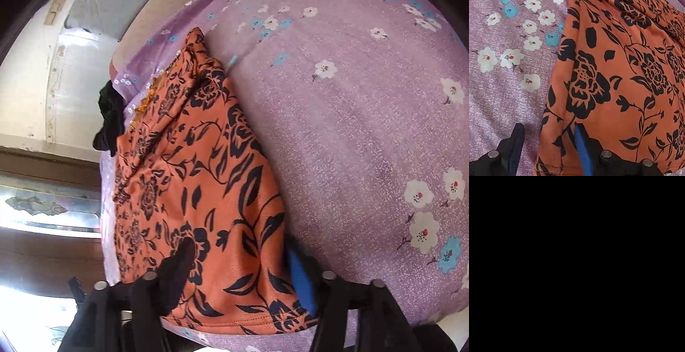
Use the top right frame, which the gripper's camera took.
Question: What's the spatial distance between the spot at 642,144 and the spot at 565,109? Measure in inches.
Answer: 3.4 inches

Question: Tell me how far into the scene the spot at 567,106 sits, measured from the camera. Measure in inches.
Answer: 4.0 inches

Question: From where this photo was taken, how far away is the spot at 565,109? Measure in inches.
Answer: 3.9 inches

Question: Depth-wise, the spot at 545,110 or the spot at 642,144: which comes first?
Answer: the spot at 545,110

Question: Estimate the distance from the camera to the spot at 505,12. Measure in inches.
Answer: 4.1 inches

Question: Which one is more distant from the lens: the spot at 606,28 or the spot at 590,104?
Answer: the spot at 606,28

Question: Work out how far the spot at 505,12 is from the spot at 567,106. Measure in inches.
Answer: 3.9 inches

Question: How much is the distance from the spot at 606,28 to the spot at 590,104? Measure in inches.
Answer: 3.3 inches

